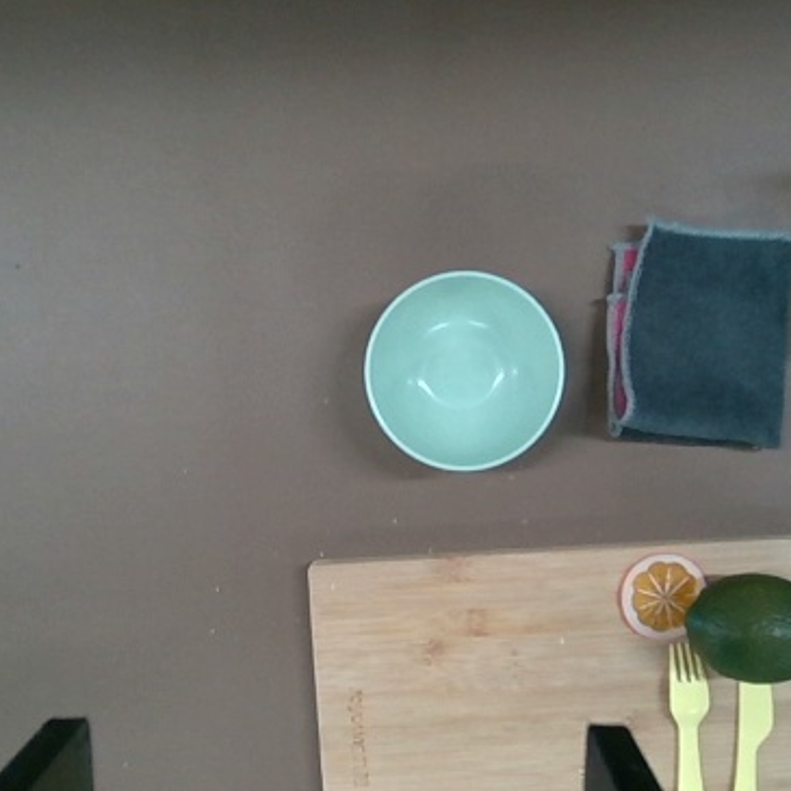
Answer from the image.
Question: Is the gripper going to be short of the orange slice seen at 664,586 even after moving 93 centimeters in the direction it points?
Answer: Nope.

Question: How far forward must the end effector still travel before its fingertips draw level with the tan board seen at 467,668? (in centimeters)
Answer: 38.0 centimeters.

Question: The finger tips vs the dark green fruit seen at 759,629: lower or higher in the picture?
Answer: Lower.

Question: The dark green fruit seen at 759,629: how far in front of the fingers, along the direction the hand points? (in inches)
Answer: 12.5 inches.

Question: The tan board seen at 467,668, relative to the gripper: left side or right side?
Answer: Right.

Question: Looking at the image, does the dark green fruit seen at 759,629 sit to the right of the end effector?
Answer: Yep.

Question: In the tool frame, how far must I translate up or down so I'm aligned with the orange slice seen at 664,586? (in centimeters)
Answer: Down 8.0 centimeters.

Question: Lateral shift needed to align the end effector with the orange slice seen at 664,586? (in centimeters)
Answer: Right 18.5 centimeters.

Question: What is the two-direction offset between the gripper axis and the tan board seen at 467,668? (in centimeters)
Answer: Right 5.8 centimeters / down 13.8 centimeters.

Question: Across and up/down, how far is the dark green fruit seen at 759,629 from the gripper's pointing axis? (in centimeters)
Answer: Right 22.5 centimeters / down 9.0 centimeters.

